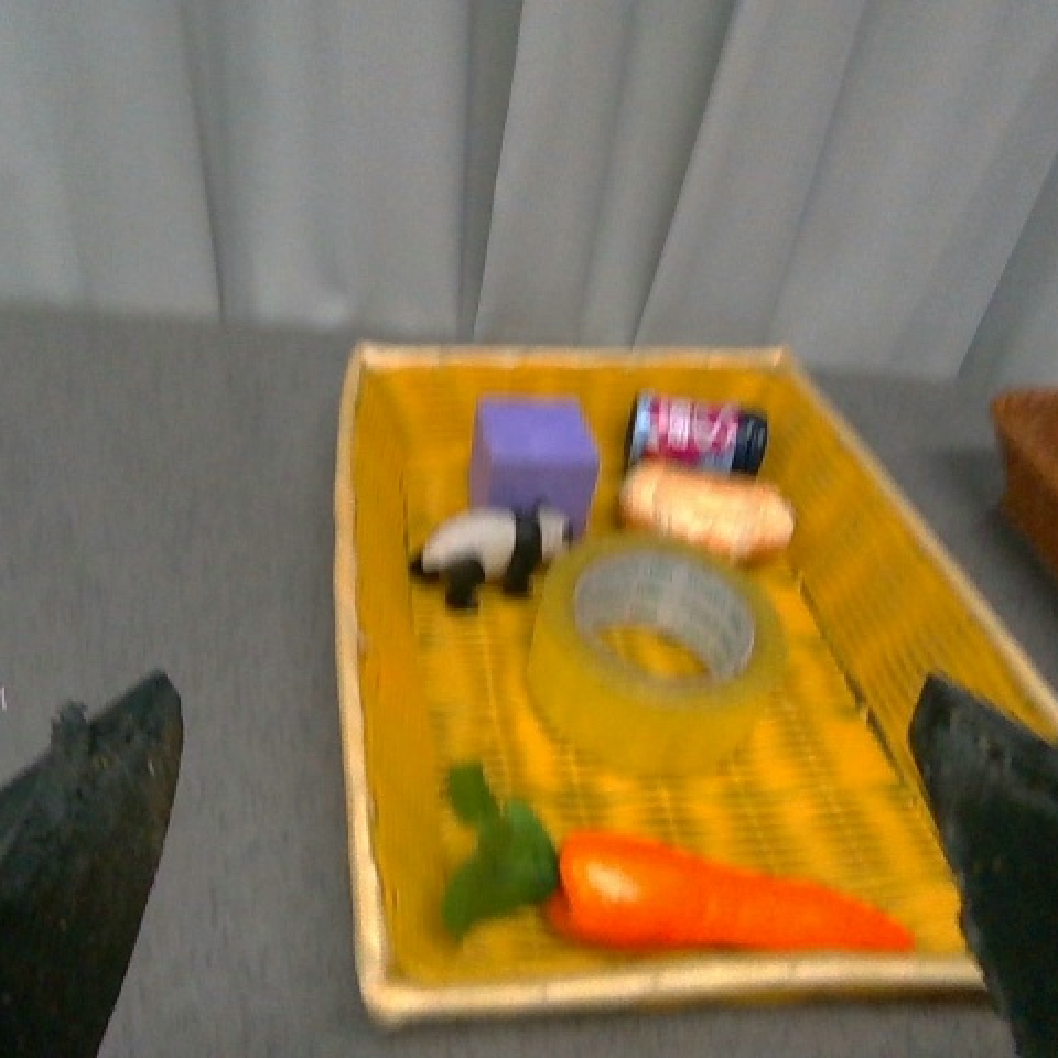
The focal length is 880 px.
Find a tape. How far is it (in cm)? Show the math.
Pixel: (644, 721)
Opposite edges: (535, 617), (772, 695)
Apparent size = √((772 − 535)² + (695 − 617)²) = 250 px
Physical size ≈ 10.7 cm
Distance = focal length × physical size / apparent size = 880 × 10.7 / 250 = 37.7 cm
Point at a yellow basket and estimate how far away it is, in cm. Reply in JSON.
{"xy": [816, 799], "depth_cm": 39.6}
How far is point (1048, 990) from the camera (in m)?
0.079
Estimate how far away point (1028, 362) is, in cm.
72.4
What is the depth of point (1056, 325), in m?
0.701
